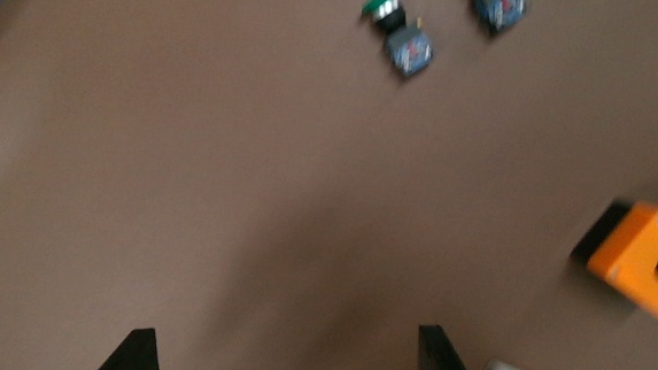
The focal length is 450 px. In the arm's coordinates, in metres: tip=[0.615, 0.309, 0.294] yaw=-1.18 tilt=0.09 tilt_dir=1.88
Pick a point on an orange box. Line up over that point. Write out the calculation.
Orange box: at (632, 247)
Spot straight below the gripper: (331, 198)
Offset right in the picture: about 0.265 m
Offset up in the picture: about -0.031 m
Picture right, in the arm's axes = (cos(yaw), sin(yaw)) = (cos(-1.18), sin(-1.18)) = (0.381, -0.925)
Picture up, in the arm's axes = (-sin(yaw), cos(yaw)) = (0.925, 0.381)
Move = offset right * picture right + offset up * picture up = 0.265 * (0.381, -0.925) + (-0.031) * (0.925, 0.381) = (0.072, -0.257) m
Goal = tip + move = (0.615, 0.309) + (0.072, -0.257) = (0.687, 0.052) m
Length of the move = sqrt(0.072^2 + (-0.257)^2) = 0.267 m
Lined up before the move (within 0.02 m)? 0.267 >= 0.02, so no
